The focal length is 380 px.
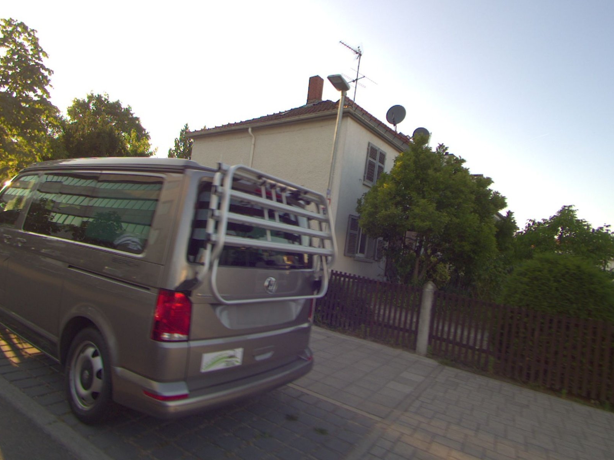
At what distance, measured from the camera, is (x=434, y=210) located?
33.3ft

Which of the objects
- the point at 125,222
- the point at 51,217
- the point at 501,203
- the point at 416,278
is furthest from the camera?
the point at 416,278

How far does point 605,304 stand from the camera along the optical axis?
5290 millimetres

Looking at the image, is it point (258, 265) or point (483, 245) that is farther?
point (483, 245)

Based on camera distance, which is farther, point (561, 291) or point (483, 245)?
point (483, 245)

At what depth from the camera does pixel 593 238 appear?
61.8 feet

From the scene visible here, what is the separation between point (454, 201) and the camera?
999 centimetres

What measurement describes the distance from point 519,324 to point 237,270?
16.0ft

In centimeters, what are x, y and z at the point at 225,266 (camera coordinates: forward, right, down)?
(256, -56, 24)

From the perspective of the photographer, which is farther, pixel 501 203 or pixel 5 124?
pixel 501 203

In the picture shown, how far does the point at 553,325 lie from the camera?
18.1 ft

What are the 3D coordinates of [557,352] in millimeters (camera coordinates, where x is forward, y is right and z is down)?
(5713, 3708, 1758)

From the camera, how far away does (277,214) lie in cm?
297

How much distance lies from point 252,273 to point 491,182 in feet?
32.2

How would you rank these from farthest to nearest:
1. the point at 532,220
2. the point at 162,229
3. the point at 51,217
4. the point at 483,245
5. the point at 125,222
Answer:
the point at 532,220 → the point at 483,245 → the point at 51,217 → the point at 125,222 → the point at 162,229

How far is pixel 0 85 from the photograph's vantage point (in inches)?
245

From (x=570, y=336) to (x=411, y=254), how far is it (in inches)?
235

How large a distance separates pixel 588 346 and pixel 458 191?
5371 mm

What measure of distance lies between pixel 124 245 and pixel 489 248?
9236 millimetres

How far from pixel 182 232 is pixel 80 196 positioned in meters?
1.35

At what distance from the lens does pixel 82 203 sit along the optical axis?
120 inches

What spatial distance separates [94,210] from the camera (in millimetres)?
3039

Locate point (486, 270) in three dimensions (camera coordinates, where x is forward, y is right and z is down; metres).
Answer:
(10.11, 4.70, 1.02)
